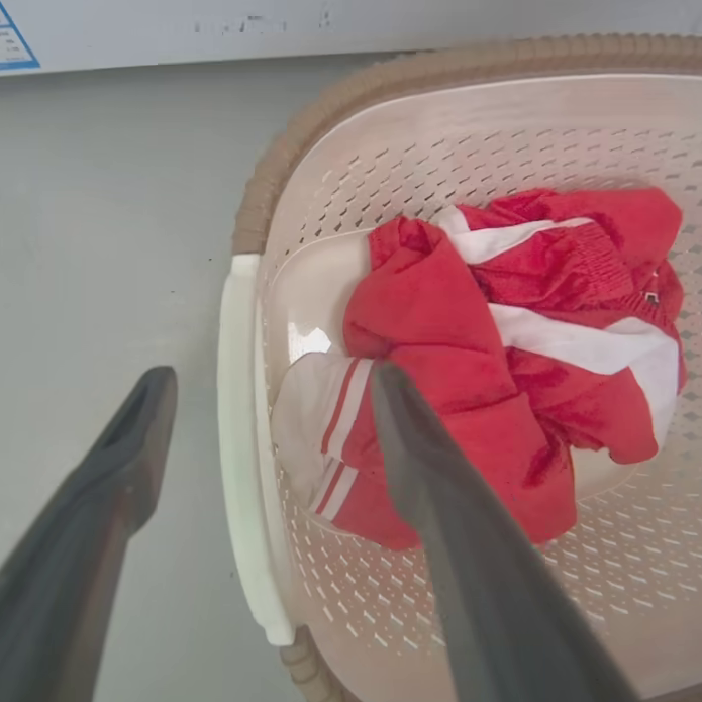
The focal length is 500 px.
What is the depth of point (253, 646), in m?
0.324
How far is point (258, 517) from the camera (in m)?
0.159
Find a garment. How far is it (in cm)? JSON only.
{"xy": [517, 296], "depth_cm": 28.3}
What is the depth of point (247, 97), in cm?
32.2
